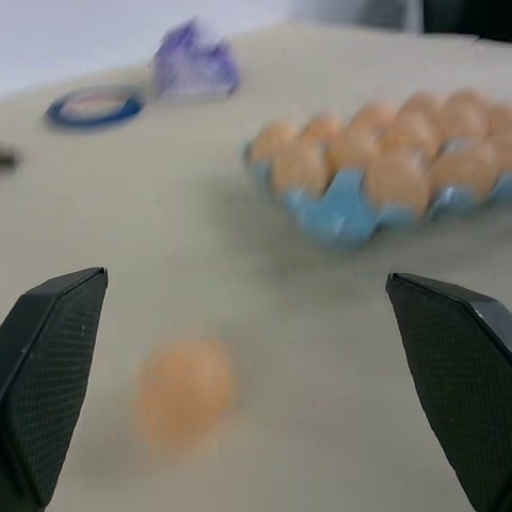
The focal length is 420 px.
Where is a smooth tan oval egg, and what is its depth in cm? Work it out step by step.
Pixel: (189, 386)
Endpoints: (138, 394), (235, 394)
Apparent size = 235 - 138 = 97 px
Actual size ≈ 4.3 cm
Depth = focal length × actual size / apparent size = 420 × 4.3 / 97 = 18.6 cm
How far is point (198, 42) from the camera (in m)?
0.523
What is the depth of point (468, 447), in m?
0.070
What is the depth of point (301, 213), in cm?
27.1
